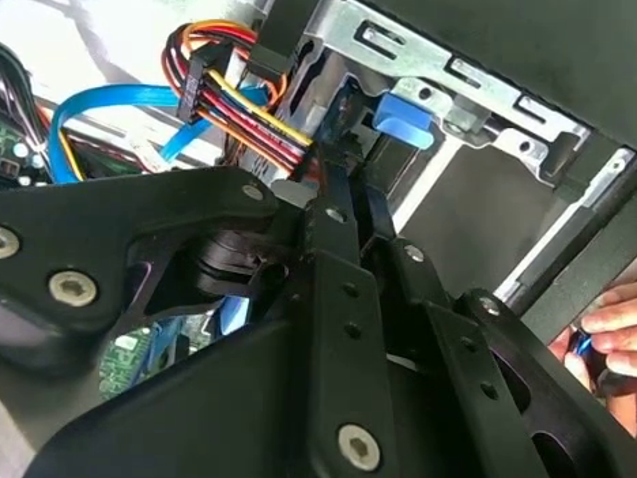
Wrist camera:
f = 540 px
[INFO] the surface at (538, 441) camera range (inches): 4.1
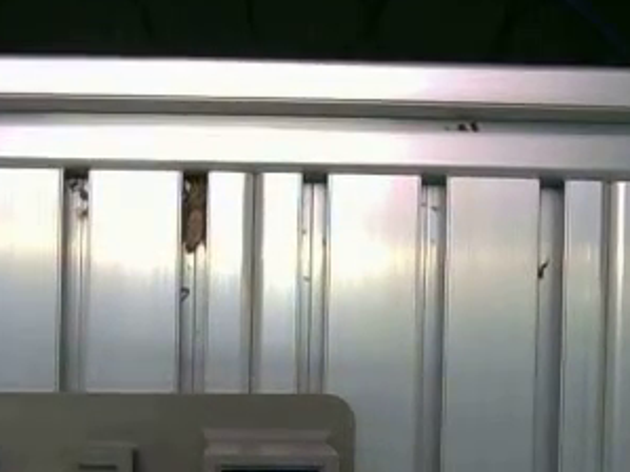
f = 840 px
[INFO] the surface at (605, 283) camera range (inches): 11.5
